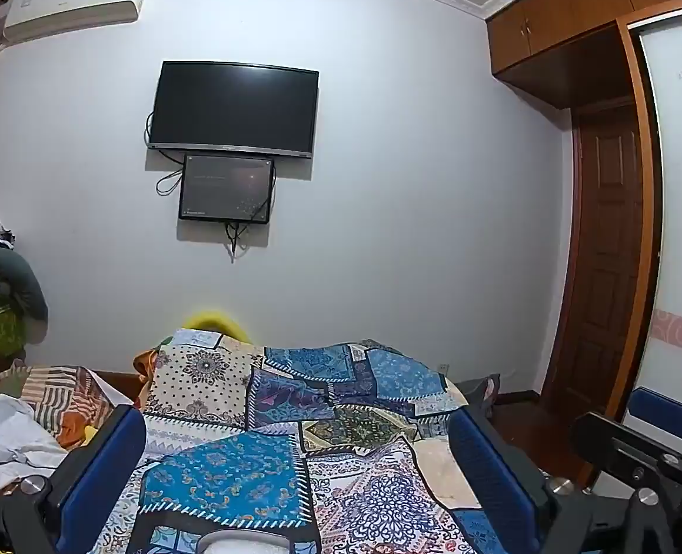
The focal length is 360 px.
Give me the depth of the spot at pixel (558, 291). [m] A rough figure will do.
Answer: 2.09 metres
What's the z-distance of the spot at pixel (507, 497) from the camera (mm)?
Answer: 72 millimetres
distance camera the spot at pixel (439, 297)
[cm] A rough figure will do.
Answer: 188 centimetres
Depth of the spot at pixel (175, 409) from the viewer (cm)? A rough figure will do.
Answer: 66 centimetres
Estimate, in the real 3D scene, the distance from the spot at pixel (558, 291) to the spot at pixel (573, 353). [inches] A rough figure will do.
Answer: 17 inches
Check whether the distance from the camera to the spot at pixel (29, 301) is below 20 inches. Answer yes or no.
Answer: No
